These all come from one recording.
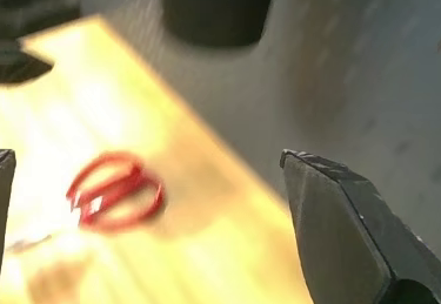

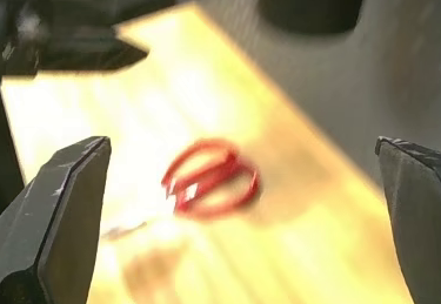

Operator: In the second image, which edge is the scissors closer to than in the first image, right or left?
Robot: right
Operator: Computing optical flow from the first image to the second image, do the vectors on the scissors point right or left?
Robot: right
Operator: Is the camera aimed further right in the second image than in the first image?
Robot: no
